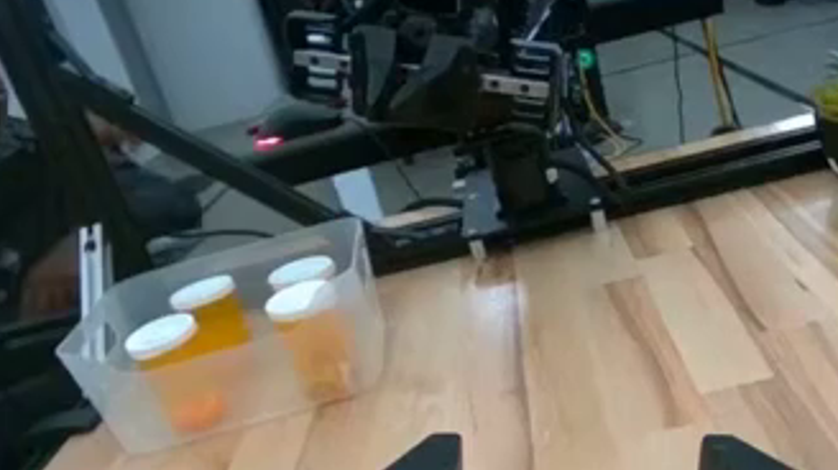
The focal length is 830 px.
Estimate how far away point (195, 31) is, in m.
4.588
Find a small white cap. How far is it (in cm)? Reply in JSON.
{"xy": [164, 333], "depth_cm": 52.9}
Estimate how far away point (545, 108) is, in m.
0.561
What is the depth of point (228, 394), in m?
0.534
